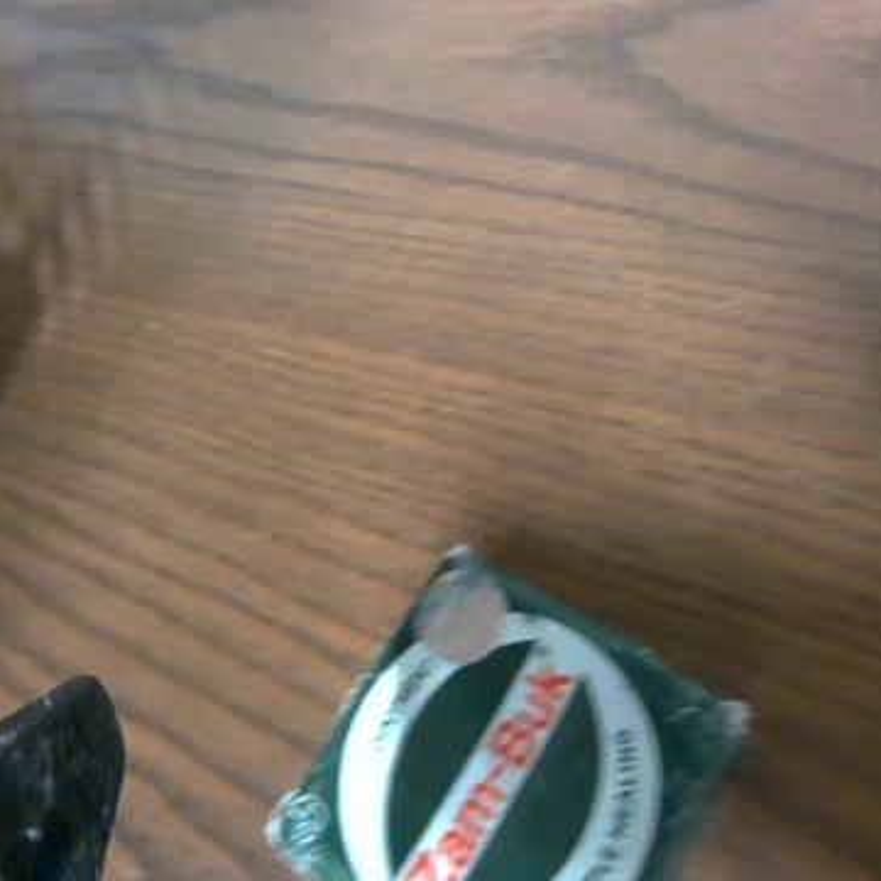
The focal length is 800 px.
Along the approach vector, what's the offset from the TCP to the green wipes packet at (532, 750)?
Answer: 2.8 cm
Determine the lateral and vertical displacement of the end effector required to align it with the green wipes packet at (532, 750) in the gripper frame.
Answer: 0.6 cm to the right and 3.3 cm down
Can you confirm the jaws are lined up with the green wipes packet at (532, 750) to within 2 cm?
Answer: No
